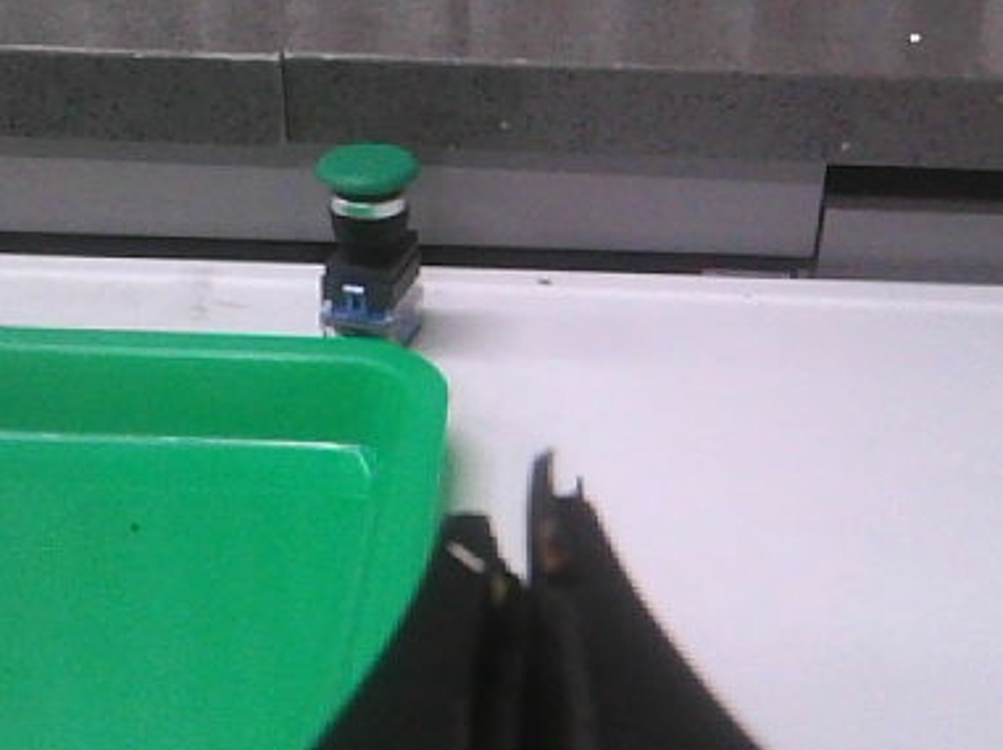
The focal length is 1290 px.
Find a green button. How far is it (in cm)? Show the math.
Position in the image: (361, 172)
Edge pixels: (317, 171), (417, 171)
Apparent size = 417 − 317 = 100 px
Physical size ≈ 3.6 cm
Depth = focal length × physical size ÷ apparent size = 1290 × 3.6 ÷ 100 = 46.4 cm
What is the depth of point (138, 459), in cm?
43.1
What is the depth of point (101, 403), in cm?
43.8
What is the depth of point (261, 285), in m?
0.55
